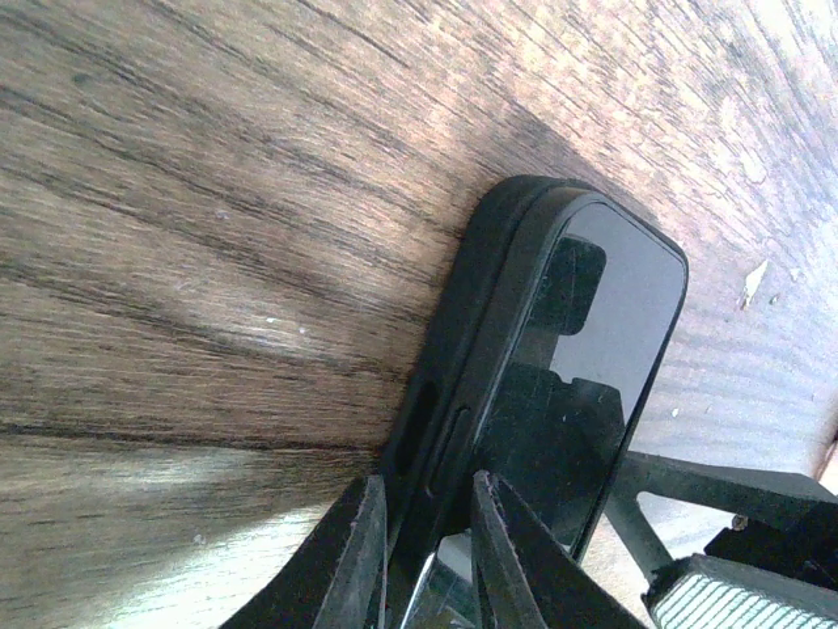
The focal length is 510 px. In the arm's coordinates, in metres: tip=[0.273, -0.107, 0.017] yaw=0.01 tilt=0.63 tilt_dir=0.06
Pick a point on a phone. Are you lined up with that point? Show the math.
Phone: pixel (551, 326)
Where the gripper would land if lowered vertically: (427, 506)
Error right in the image ~ 0.026 m
Error up in the image ~ 0.031 m
Image right, in the arm's axes = (cos(yaw), sin(yaw)) = (cos(0.01), sin(0.01)) = (1.000, 0.010)
Image up, in the arm's axes = (-sin(yaw), cos(yaw)) = (-0.010, 1.000)
Move = error right * image right + error up * image up = 0.026 * (1.000, 0.010) + 0.031 * (-0.010, 1.000) = (0.026, 0.031) m
Goal = tip + move = (0.273, -0.107) + (0.026, 0.031) = (0.299, -0.076) m
Distance to move = sqrt(0.026**2 + 0.031**2) = 0.040 m
Lined up (within 0.02 m)? 0.040 >= 0.02, so no
